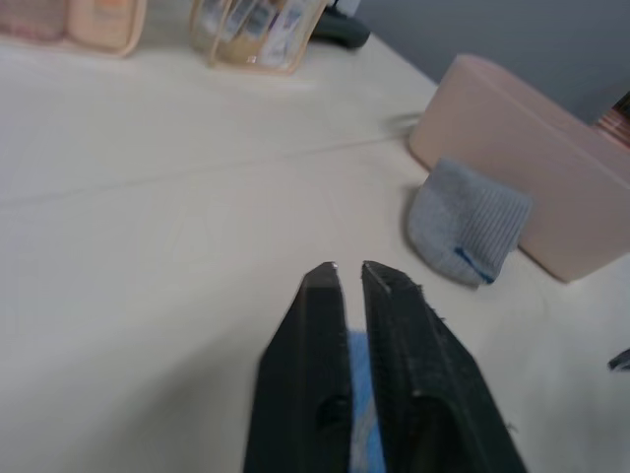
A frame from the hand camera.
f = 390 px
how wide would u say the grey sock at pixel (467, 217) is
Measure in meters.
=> The grey sock at pixel (467, 217): about 0.081 m.
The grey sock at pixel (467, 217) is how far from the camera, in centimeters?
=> The grey sock at pixel (467, 217) sits about 30.5 cm away.
